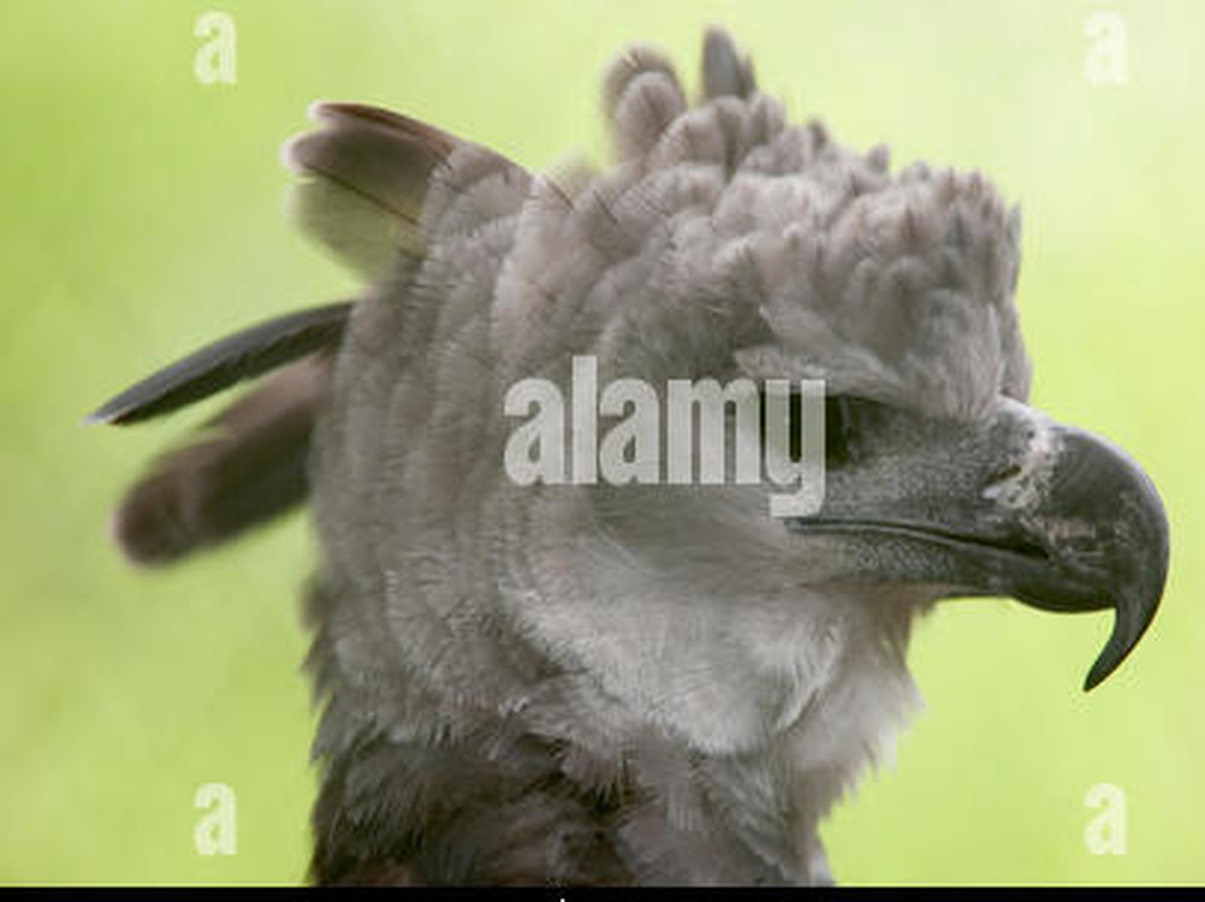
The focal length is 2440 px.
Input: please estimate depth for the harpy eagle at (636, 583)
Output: 0.442 m
